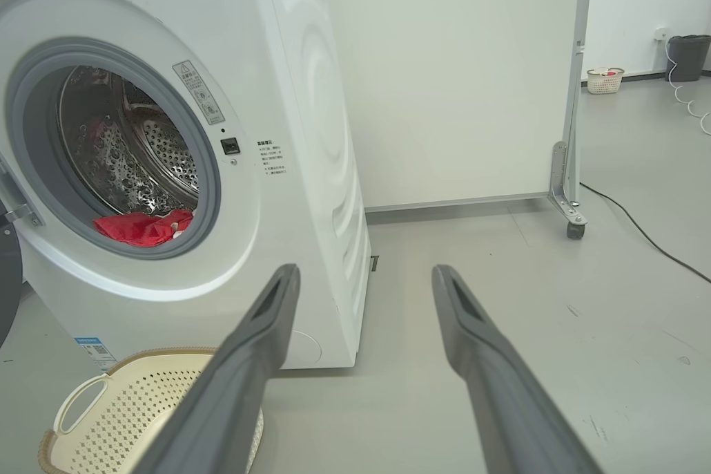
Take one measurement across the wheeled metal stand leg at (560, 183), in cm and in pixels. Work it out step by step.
True size ≈ 24.6 cm
Endpoints: (552, 151), (575, 238)
Size in pixels = sqrt((575 - 552)^2 + (238 - 151)^2) = 90 px
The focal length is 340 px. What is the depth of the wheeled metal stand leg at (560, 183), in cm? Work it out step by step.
Depth = focal length * true size / size in pixels = 340 * 24.6 / 90 = 92.9 cm
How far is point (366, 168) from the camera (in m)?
1.000
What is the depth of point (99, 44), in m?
0.379
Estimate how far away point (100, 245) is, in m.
0.538
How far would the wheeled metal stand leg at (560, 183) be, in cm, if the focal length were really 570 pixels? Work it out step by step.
Depth = focal length * true size / size in pixels = 570 * 24.6 / 90 = 155.8 cm
